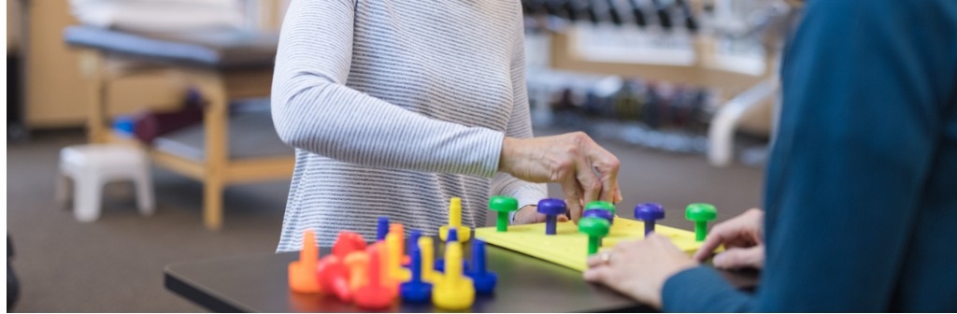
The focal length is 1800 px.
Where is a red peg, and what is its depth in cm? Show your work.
Location: (375, 282)
Endpoints: (373, 308), (378, 243)
Size in the image = sqrt((378 - 373)^2 + (308 - 243)^2) = 65 px
Physical size: about 6.1 cm
Distance from the camera = focal length * physical size / size in the image = 1800 * 6.1 / 65 = 168.9 cm
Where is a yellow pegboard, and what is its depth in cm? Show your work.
Location: (575, 240)
Endpoints: (476, 236), (700, 242)
Size in the image = sqrt((700 - 476)^2 + (242 - 236)^2) = 224 px
Physical size: about 24.6 cm
Distance from the camera = focal length * physical size / size in the image = 1800 * 24.6 / 224 = 197.7 cm
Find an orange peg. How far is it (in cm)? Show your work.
Location: (306, 267)
Endpoints: (302, 292), (310, 230)
Size in the image = sqrt((310 - 302)^2 + (292 - 230)^2) = 63 px
Physical size: about 6.0 cm
Distance from the camera = focal length * physical size / size in the image = 1800 * 6.0 / 63 = 171.4 cm
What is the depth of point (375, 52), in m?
2.165
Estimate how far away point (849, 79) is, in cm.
145.2
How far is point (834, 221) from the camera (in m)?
1.469
